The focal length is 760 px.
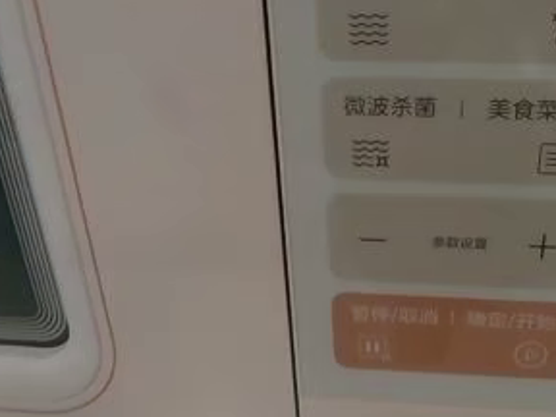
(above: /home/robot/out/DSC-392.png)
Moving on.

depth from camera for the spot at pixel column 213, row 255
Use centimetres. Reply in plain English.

18.6 cm, roughly.

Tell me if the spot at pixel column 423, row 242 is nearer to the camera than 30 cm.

Yes

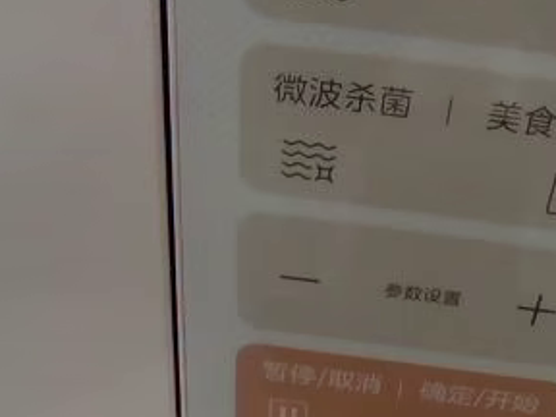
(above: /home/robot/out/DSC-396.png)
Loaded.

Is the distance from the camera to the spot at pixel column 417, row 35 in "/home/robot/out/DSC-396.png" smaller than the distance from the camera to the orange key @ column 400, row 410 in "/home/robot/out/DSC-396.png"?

Yes

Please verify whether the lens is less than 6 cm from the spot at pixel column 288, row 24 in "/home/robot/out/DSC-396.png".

No

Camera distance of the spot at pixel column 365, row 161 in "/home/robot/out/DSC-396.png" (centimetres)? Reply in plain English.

11.0 cm.

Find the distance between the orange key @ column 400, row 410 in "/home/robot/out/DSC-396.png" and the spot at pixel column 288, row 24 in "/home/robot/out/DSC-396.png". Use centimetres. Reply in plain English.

It's about 7.0 cm.

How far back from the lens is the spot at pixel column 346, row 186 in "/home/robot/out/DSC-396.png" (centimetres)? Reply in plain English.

About 11.3 cm.

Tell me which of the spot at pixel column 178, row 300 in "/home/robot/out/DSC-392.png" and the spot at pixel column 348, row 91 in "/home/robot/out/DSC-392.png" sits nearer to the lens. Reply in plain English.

The spot at pixel column 348, row 91 in "/home/robot/out/DSC-392.png" is nearer.

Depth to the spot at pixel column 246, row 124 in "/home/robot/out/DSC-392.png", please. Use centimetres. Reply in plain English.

16.8 cm, roughly.

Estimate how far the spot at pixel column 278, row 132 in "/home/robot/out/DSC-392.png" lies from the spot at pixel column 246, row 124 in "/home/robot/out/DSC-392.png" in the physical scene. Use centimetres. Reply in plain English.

About 0.7 cm, straight-line.

